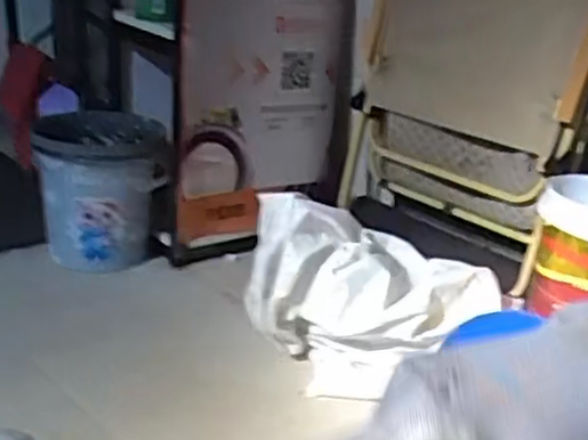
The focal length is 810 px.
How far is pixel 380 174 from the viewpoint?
177.9cm

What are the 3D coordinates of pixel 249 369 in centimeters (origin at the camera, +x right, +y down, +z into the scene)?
(-7.6, 26.5, 143.7)

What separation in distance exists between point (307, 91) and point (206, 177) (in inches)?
11.52

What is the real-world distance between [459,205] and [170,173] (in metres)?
0.60

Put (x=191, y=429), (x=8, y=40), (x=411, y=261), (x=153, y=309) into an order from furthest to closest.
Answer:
(x=8, y=40)
(x=153, y=309)
(x=411, y=261)
(x=191, y=429)

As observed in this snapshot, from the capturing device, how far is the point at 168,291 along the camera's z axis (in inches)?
64.97

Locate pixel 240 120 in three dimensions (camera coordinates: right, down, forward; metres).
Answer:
(-0.109, -0.210, 1.722)

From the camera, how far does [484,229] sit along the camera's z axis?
66.95 inches

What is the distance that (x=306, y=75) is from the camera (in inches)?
69.16

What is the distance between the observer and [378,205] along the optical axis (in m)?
1.99

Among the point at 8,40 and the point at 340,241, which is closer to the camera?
the point at 340,241

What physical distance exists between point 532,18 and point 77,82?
119.0 cm

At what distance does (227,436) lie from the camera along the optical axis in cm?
120.7

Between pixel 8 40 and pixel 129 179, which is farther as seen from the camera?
pixel 8 40

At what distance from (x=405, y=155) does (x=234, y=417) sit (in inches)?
27.04

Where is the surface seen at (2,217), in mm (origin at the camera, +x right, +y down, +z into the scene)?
(-626, -6, 1834)

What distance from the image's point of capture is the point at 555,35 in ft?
4.39

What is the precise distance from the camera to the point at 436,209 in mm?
1756

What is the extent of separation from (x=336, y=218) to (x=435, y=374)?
106.4cm

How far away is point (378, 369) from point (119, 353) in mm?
443

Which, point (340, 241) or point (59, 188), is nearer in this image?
point (340, 241)

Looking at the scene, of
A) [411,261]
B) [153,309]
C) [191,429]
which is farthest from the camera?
[153,309]

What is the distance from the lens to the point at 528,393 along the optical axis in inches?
9.76
